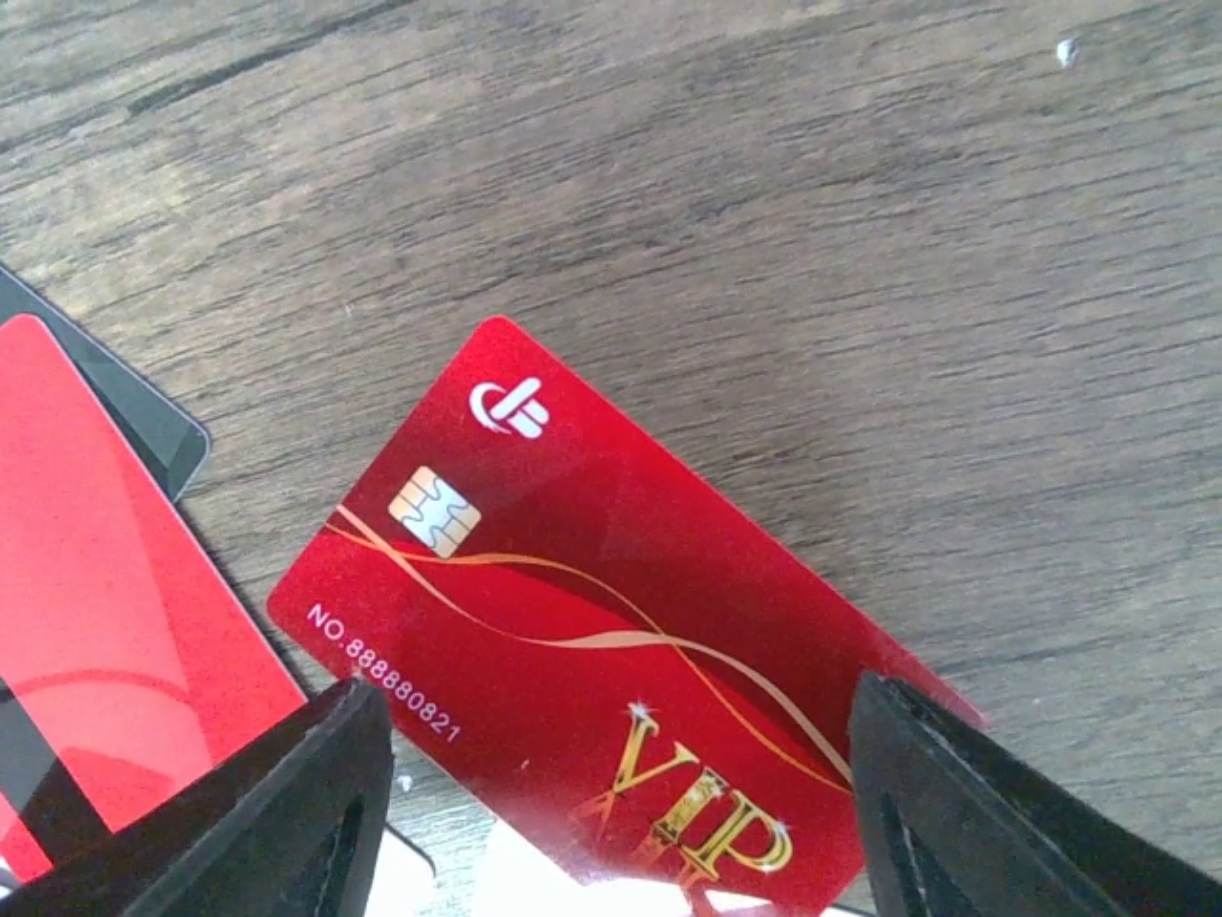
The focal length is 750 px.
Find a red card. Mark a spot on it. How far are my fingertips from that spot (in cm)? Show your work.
Where the fingertips would meet: at (619, 727), depth ≈ 9.5 cm
Red card: at (583, 631), depth ≈ 10.1 cm
Ahead = object depth - fingertip depth = 10.1 - 9.5 = 0.6 cm
Right of the fingertips ≈ -0.5 cm
Down from the fingertips ≈ -1.1 cm
Total distance = √(ahead² + right² + down²) = √(0.6² + (-0.5)² + (-1.1)²) = 1.3 cm
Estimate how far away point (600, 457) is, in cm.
9.9
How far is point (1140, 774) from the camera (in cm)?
9.5
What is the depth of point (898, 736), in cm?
8.4
